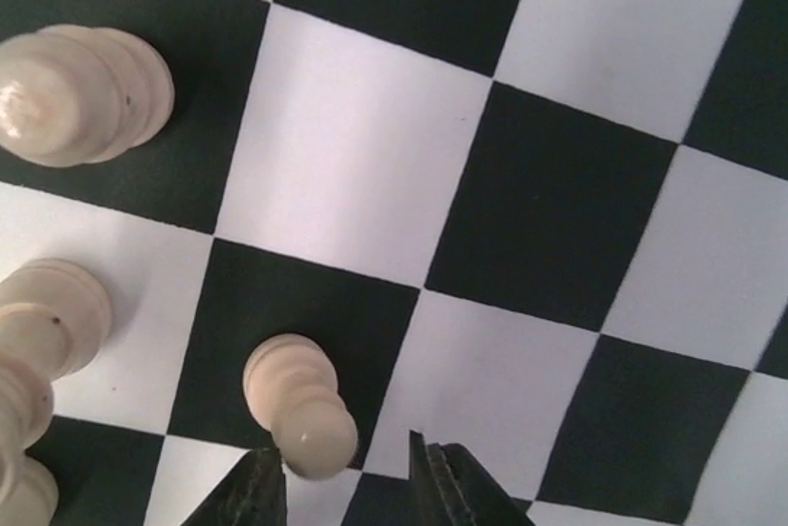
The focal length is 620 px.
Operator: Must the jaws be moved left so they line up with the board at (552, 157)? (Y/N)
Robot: N
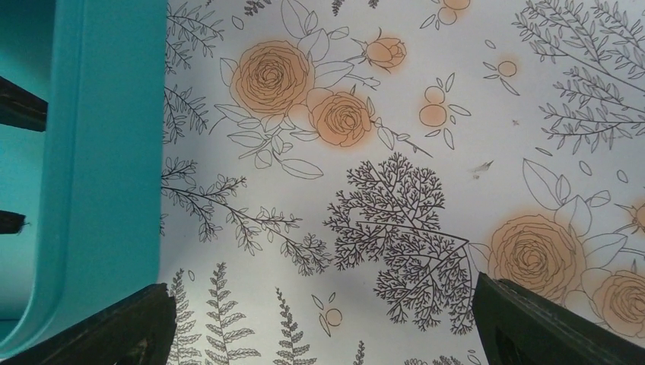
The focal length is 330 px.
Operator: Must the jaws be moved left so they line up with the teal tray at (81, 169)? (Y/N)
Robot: Y
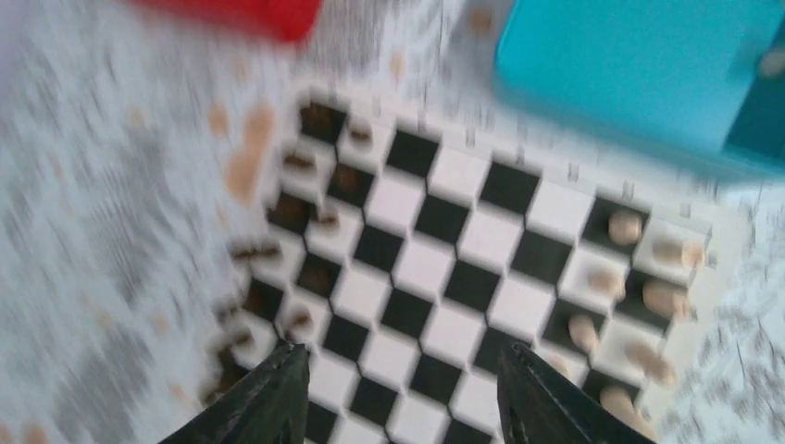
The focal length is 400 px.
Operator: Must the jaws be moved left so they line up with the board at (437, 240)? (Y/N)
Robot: N
